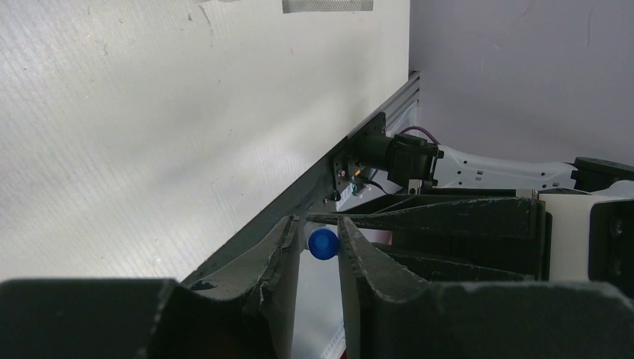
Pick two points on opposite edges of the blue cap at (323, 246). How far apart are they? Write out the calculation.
True size ≈ 1.3 cm
Edges: (323, 228), (323, 259)
Size in pixels = 259 - 228 = 31 px
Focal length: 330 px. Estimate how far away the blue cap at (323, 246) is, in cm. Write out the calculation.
Depth = focal length * true size / size in pixels = 330 * 1.3 / 31 = 13.8 cm
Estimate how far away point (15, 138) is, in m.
0.201
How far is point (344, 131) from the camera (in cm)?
55.1
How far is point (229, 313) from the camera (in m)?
0.047
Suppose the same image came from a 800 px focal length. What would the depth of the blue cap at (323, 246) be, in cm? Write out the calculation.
Depth = focal length * true size / size in pixels = 800 * 1.3 / 31 = 33.5 cm
